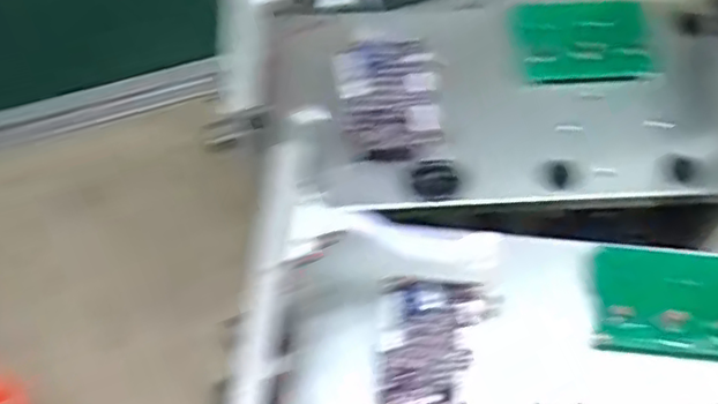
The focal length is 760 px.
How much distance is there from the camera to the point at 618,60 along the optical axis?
591mm

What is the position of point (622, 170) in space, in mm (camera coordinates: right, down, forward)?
(203, -22, 570)

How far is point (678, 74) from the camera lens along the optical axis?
582 mm

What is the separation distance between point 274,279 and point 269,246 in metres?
0.022

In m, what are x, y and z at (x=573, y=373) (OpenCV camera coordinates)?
(0.163, 0.130, 0.546)

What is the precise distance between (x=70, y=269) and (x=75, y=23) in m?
0.502

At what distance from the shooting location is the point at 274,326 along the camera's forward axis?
40.0 cm

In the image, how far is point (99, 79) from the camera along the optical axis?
3.842 feet

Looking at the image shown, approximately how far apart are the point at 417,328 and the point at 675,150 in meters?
0.247

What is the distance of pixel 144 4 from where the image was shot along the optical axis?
45.27 inches

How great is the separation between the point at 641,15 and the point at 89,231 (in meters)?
0.554

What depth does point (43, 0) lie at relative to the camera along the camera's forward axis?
1.113 metres

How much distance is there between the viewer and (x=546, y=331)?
21.60 inches

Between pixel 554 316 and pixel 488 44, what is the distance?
0.777ft

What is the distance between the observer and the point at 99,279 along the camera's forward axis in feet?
2.495

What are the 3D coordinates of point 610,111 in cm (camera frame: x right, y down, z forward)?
(19.8, -6.8, 59.1)

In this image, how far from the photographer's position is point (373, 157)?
1.826 ft

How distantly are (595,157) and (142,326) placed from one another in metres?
0.441
